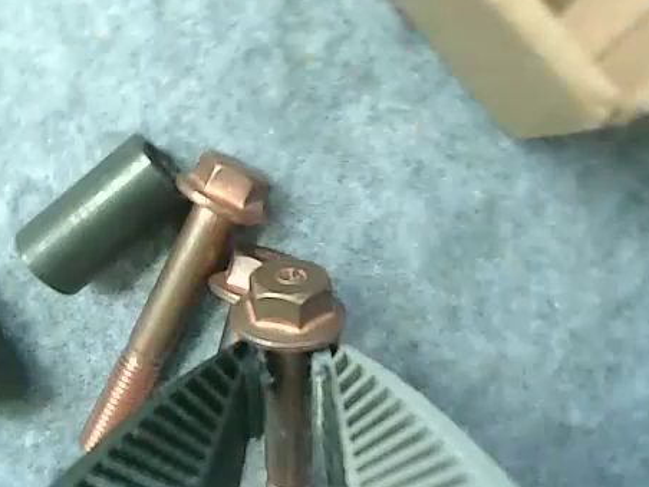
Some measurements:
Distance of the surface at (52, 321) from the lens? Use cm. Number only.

14.4

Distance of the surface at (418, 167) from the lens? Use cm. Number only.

13.8

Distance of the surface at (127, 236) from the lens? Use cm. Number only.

13.0

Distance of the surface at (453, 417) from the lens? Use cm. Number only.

14.2

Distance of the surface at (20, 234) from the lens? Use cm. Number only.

12.8

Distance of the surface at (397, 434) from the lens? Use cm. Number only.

9.9

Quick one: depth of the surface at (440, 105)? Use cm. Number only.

13.6

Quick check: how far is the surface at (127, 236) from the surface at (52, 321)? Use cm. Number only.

3.2

